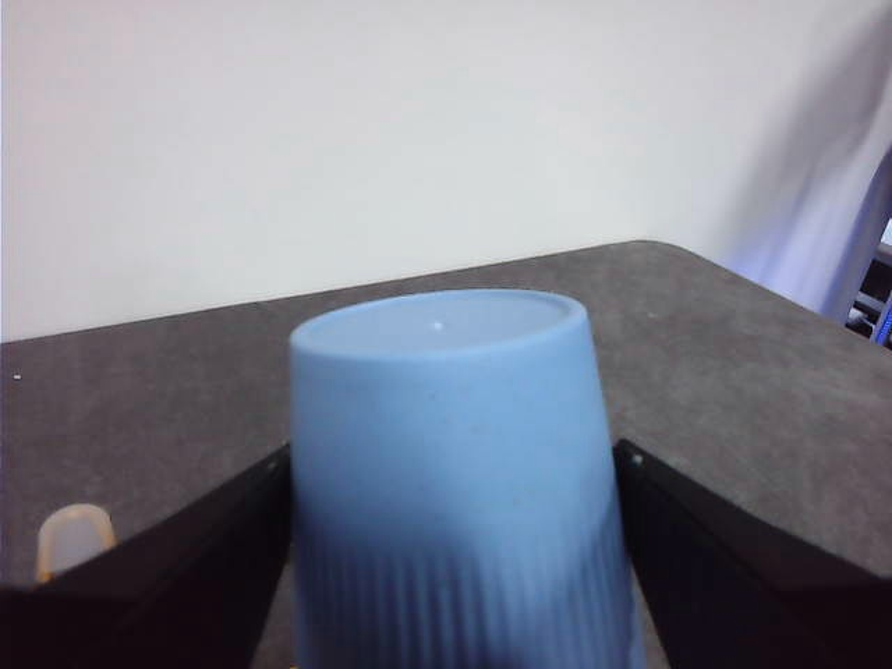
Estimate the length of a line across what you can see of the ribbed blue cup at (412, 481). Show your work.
Real size ≈ 5.7 cm
Endpoints: (294, 484), (612, 478)
Size in the image = √((612 - 294)² + (484 - 478)²) = 318 px
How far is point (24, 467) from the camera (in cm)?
41.3
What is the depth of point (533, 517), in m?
0.100
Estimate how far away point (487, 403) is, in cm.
9.7
